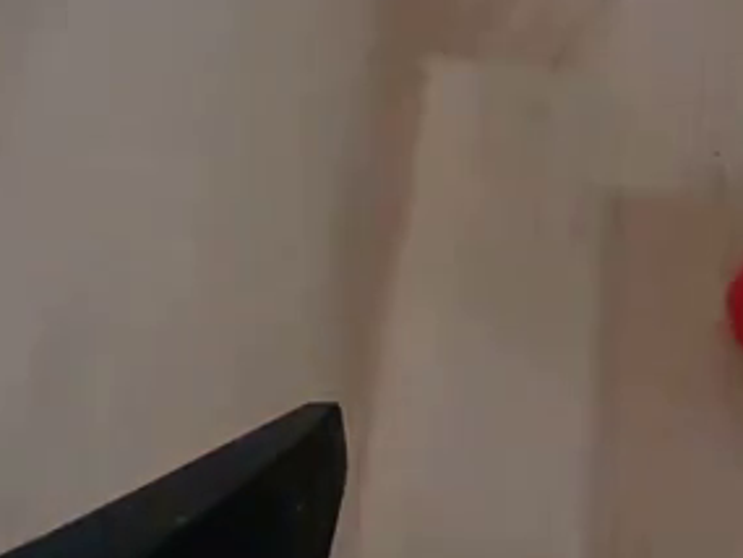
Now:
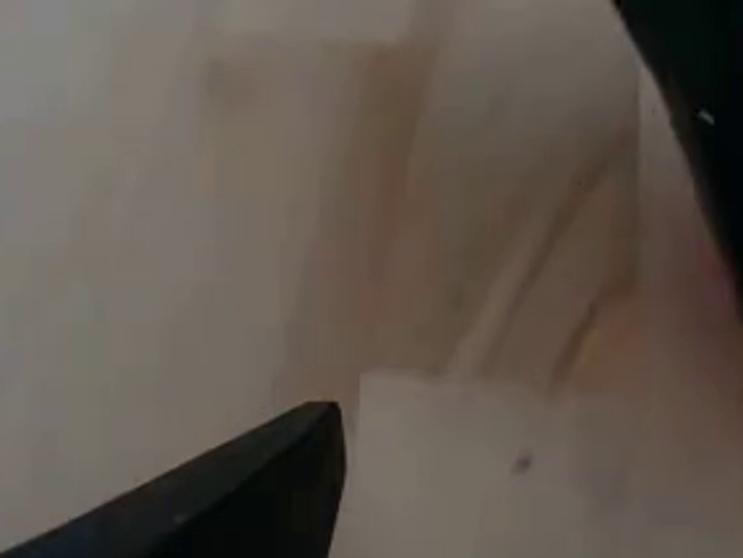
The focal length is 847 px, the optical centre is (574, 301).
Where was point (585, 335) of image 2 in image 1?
[568, 28]
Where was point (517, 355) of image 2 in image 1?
[522, 41]
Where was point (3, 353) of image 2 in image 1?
[180, 40]
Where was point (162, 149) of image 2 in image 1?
out of view
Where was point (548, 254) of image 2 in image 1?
out of view
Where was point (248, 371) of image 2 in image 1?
[343, 51]
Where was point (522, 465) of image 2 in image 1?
[525, 108]
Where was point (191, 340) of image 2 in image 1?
[303, 31]
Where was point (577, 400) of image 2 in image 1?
[562, 69]
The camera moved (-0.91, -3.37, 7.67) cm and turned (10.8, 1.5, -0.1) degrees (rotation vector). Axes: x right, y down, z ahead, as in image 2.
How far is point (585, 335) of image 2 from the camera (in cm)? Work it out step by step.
Same point in image 1: (568, 28)
Lens distortion: small
Without the rotation = (568, 28) rotated by (-10.8, -1.5, 0.1) degrees = (547, 196)
Parallax in y = 196 − 335 = -139 px
Pixels from centre = 196 − 301 = -105 px
Depth = (focal length × move down − pixels from centre × move ahead) / parallax = (847 × (-3.37) − (-105) × 7.67) / (-139) = (-2854.39 − (-805.35)) / (-139) = -2049.04 / (-139) = 14.7 cm
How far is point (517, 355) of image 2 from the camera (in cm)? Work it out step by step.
Same point in image 1: (522, 41)
Lens distortion: small
Without the rotation = (522, 41) rotated by (-10.8, -1.5, 0.1) degrees = (502, 208)
Parallax in y = 208 − 355 = -147 px
Pixels from centre = 208 − 301 = -93 px
Depth = (focal length × move down − pixels from centre × move ahead) / parallax = (847 × (-3.37) − (-93) × 7.67) / (-147) = (-2854.39 − (-713.31)) / (-147) = -2141.08 / (-147) = 14.6 cm
